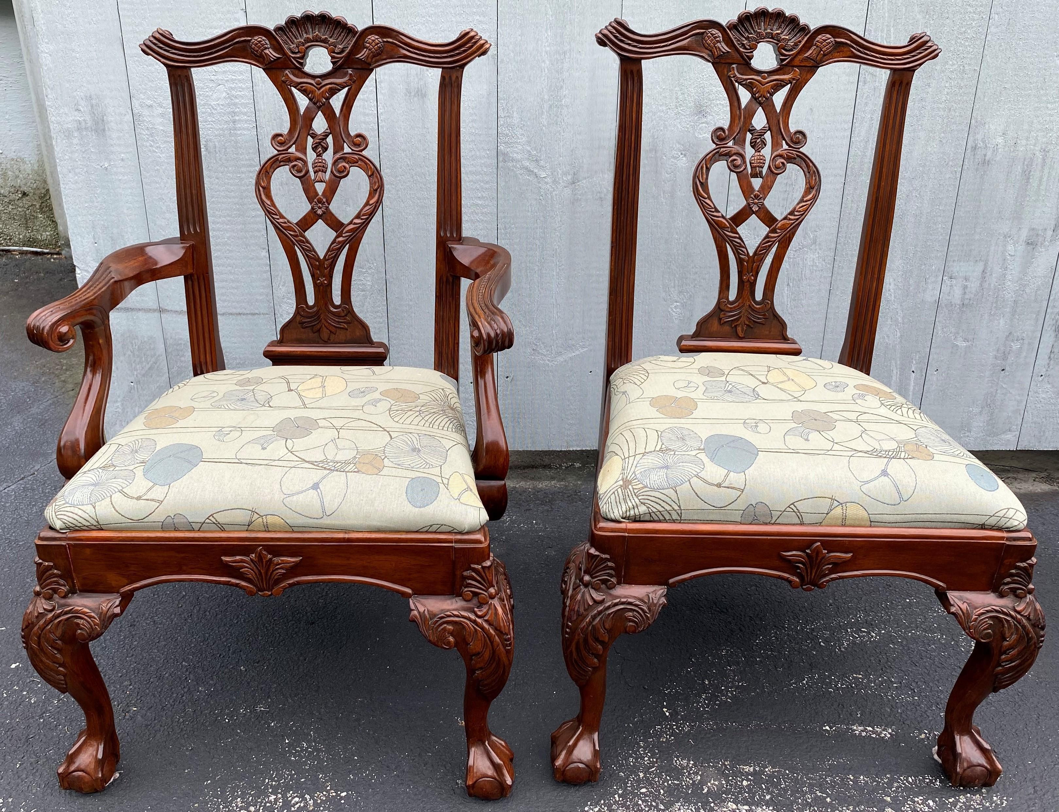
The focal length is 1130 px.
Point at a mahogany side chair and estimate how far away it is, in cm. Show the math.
Location: (779, 410)
Edge pixels: (716, 23), (954, 780)
Span in pixels = sqrt((954 - 716)^2 + (780 - 23)^2) = 794 px
Actual span: about 105.8 cm
Distance = focal length * actual span / span in pixels = 1130 * 105.8 / 794 = 150.6 cm
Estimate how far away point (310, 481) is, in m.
1.416
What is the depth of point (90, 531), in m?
1.405
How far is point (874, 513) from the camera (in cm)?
143.1
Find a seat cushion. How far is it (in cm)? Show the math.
Location: (286, 455)
Edge pixels: (60, 490), (464, 443)
Span in pixels = sqrt((464 - 60)^2 + (490 - 443)^2) = 407 px
Actual span: about 52.3 cm
Distance = focal length * actual span / span in pixels = 1130 * 52.3 / 407 = 145.2 cm
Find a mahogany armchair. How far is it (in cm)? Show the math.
Location: (287, 419)
Edge pixels: (96, 790), (351, 27)
Span in pixels = sqrt((351 - 96)^2 + (790 - 27)^2) = 804 px
Actual span: about 106.7 cm
Distance = focal length * actual span / span in pixels = 1130 * 106.7 / 804 = 150.0 cm
